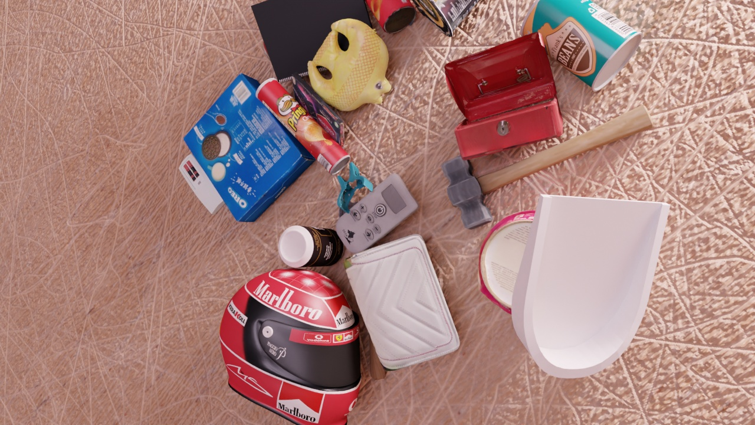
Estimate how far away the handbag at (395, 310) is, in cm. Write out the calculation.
Opposite edges: (381, 244), (423, 361)
Actual span ≈ 20.6 cm
Span in pixels = √((423 - 381)² + (361 - 244)²) = 124 px
Focal length ≈ 540 px
Depth = focal length · actual span / span in pixels = 540 · 20.6 / 124 = 89.7 cm
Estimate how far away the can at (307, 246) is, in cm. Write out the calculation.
Opposite edges: (278, 247), (344, 247)
Actual span ≈ 11.9 cm
Span in pixels = 344 - 278 = 66 px
Depth = focal length · actual span / span in pixels = 540 · 11.9 / 66 = 97.4 cm
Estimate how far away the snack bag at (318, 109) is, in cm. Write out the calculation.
Opposite edges: (291, 80), (344, 135)
Actual span ≈ 14.5 cm
Span in pixels = √((344 - 291)² + (135 - 80)²) = 76 px
Depth = focal length · actual span / span in pixels = 540 · 14.5 / 76 = 103.0 cm
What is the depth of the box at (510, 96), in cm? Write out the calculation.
Opposite edges: (454, 132), (559, 105)
Actual span ≈ 16.8 cm
Span in pixels = √((559 - 454)² + (132 - 105)²) = 108 px
Depth = focal length · actual span / span in pixels = 540 · 16.8 / 108 = 84.0 cm
